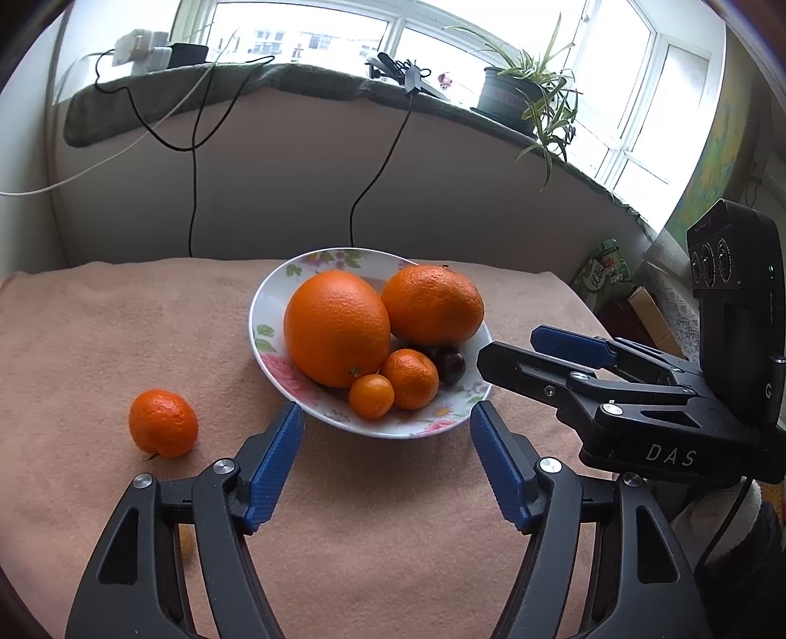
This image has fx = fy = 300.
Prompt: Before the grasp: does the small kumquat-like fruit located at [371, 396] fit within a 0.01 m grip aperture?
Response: Nope

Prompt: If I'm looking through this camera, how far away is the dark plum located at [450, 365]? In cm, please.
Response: Around 19.2 cm

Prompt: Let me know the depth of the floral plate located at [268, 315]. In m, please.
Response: Around 0.191 m

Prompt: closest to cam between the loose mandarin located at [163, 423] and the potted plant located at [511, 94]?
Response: The loose mandarin

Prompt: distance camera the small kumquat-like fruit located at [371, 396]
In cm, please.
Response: Around 14.9 cm

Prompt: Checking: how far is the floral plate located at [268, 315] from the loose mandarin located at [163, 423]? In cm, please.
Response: Around 10.1 cm

